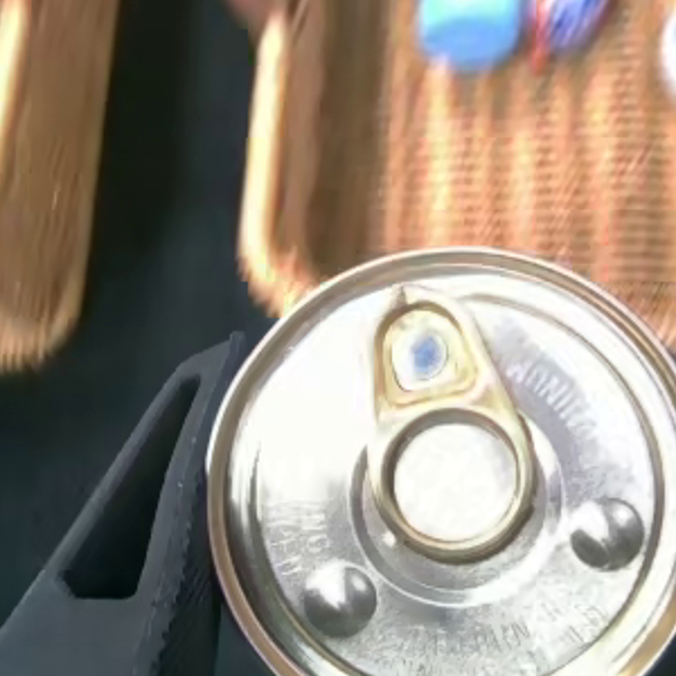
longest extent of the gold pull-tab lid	0.036 m.
